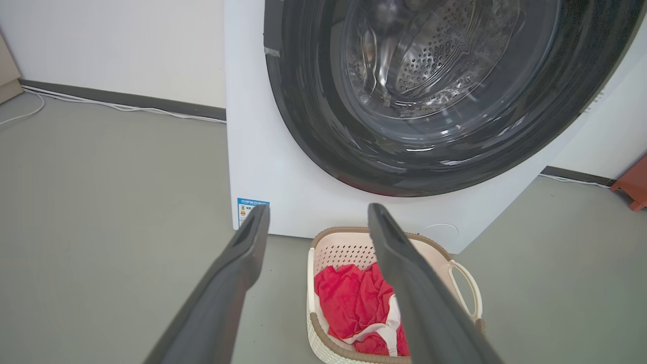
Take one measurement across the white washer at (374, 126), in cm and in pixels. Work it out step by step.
Real span ~ 63.5 cm
Edges: (227, 126), (581, 126)
Apparent span = 581 - 227 = 354 px
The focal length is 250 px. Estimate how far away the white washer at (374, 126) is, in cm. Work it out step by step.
Distance = focal length * real span / apparent span = 250 * 63.5 / 354 = 44.8 cm
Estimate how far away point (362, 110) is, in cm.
41.7
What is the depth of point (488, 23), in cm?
35.4
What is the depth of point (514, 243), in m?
0.77
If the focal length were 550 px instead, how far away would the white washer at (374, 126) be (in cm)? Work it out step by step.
Distance = focal length * real span / apparent span = 550 * 63.5 / 354 = 98.7 cm
